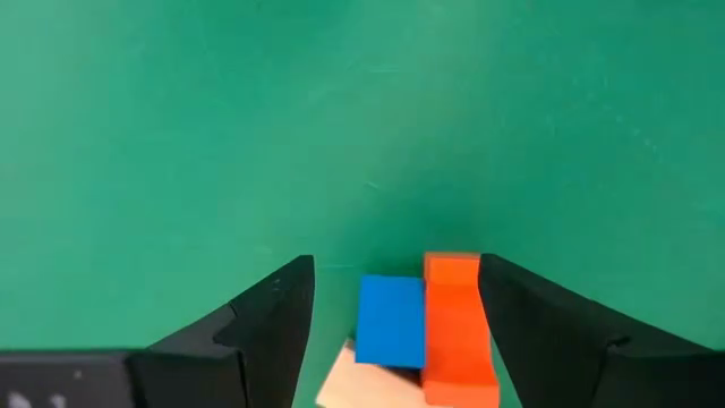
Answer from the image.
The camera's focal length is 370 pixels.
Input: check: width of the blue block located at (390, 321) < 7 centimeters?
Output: Yes
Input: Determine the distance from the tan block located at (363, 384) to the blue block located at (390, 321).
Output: From the tan block located at (363, 384) to the blue block located at (390, 321) it is 3.3 centimeters.
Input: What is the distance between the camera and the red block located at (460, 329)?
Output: Seen from the camera, the red block located at (460, 329) lies at a depth of 15.9 centimeters.
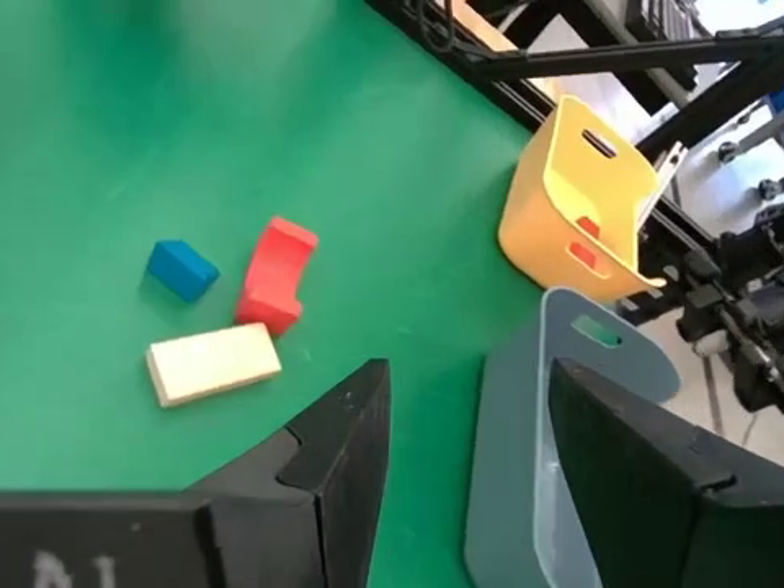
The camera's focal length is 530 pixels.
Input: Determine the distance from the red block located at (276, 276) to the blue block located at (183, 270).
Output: From the red block located at (276, 276) to the blue block located at (183, 270) it is 5.3 centimeters.
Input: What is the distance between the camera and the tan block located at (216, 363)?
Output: Seen from the camera, the tan block located at (216, 363) lies at a depth of 26.8 centimeters.
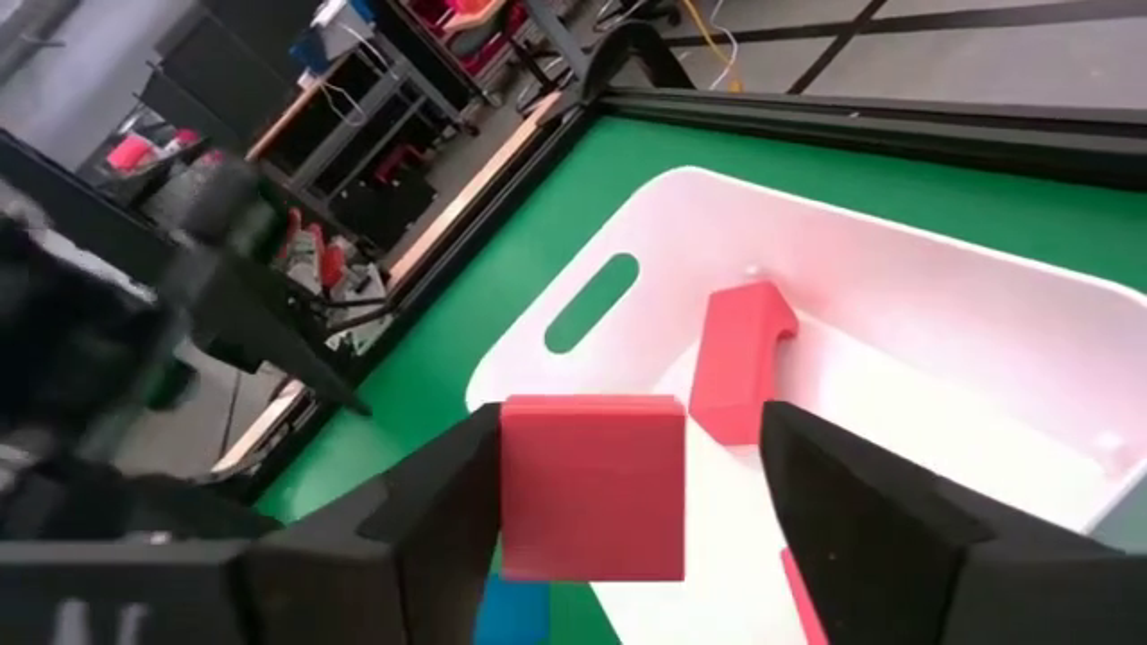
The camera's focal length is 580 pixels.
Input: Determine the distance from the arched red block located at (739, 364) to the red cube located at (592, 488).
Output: From the arched red block to the red cube it is 13.8 centimeters.
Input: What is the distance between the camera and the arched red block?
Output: Seen from the camera, the arched red block lies at a depth of 21.9 centimeters.
